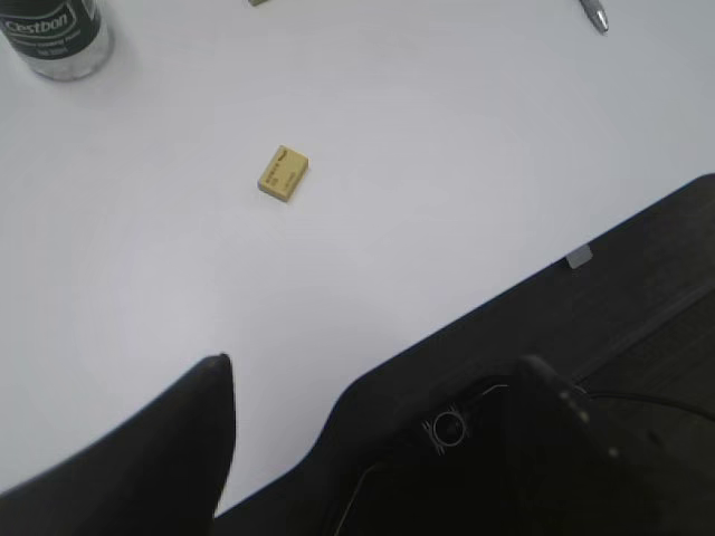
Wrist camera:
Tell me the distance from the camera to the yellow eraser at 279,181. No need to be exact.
33 centimeters
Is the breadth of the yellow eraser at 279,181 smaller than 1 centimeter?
nope
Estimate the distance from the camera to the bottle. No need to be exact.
32 centimeters
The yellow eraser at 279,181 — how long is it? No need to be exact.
3 centimeters
